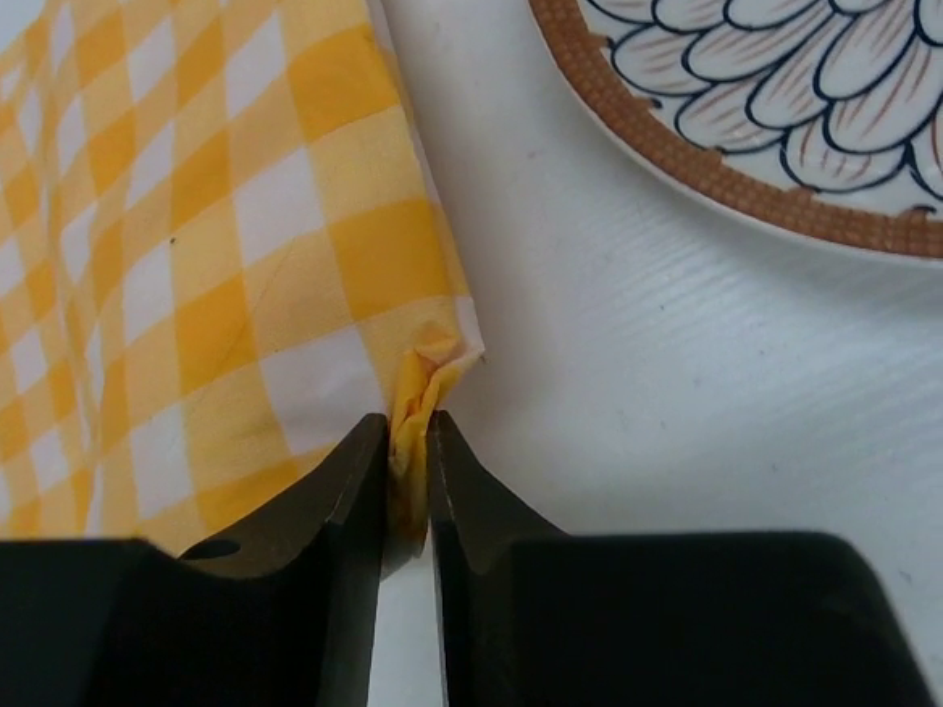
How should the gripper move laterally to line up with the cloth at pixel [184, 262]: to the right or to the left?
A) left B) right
A) left
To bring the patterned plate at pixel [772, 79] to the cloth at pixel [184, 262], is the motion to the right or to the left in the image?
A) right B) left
B) left
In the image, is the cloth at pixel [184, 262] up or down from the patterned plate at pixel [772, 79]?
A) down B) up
A) down
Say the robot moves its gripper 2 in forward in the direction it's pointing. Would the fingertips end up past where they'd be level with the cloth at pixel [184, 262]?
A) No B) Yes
A) No
